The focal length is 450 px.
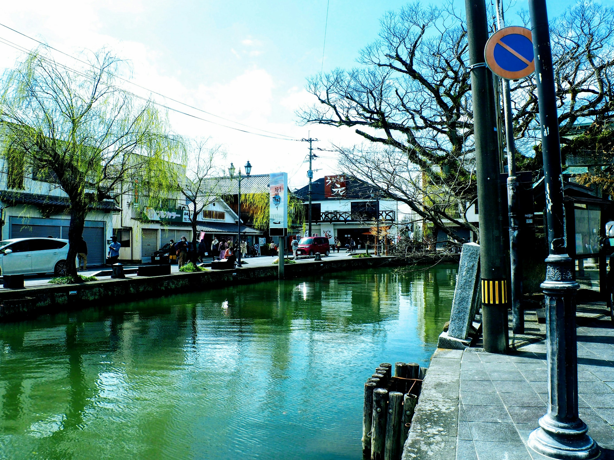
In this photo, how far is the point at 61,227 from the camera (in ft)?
73.7

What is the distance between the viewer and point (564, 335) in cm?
275

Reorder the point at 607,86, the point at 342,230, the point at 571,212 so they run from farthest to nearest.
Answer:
1. the point at 342,230
2. the point at 607,86
3. the point at 571,212

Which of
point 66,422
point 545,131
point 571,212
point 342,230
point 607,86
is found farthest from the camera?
point 342,230

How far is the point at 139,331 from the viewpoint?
10295mm

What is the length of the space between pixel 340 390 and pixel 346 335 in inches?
143

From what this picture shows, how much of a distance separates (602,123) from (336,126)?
23.5ft

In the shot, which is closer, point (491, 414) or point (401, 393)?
point (491, 414)

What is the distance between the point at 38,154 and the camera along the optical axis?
13.1 meters

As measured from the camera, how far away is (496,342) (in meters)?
5.45

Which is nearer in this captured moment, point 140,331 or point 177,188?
point 140,331

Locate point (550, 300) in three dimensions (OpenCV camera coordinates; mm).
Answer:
(1497, 434, 2797)

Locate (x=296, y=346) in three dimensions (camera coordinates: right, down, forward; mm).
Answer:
(-206, 2301, 8927)

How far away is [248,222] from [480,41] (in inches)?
1513

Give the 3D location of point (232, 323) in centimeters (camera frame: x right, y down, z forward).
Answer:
(-189, 236, 1148)

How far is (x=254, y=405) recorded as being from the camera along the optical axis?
5.81 m

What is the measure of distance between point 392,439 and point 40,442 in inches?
146

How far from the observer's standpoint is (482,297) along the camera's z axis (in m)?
5.43

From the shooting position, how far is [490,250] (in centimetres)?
532

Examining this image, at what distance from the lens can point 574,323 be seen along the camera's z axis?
2.74 metres

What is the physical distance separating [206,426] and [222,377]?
5.65 feet

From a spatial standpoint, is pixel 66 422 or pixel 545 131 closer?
pixel 545 131

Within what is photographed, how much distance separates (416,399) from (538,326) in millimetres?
4104
